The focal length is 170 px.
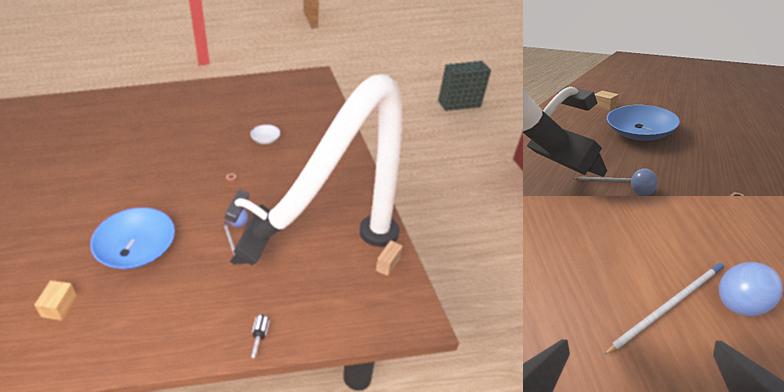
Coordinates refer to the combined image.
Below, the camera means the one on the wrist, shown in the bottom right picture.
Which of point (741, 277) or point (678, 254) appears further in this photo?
point (678, 254)

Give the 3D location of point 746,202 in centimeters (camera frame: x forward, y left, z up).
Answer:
(22.9, -12.1, 11.9)

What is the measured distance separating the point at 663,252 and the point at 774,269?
0.13 meters

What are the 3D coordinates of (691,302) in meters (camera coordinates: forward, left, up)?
(0.172, -0.037, -0.009)

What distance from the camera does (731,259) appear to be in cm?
19.6

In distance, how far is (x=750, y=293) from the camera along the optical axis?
0.14m

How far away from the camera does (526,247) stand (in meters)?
0.16

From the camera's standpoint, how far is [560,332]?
0.473 ft

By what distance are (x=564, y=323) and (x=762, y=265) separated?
17.7 centimetres

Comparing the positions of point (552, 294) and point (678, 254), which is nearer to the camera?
point (552, 294)

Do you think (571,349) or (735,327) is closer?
(571,349)

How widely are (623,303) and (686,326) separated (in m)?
0.06

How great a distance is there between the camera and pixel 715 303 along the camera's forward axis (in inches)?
6.92

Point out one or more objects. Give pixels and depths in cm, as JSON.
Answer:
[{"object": "pen", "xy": [664, 308], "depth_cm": 15.8}, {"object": "ball", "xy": [750, 288], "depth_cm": 13.6}]

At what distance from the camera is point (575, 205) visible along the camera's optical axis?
18.9 cm

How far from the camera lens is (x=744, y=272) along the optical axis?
0.464ft

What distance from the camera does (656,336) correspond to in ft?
0.51

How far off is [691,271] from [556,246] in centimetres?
14.5
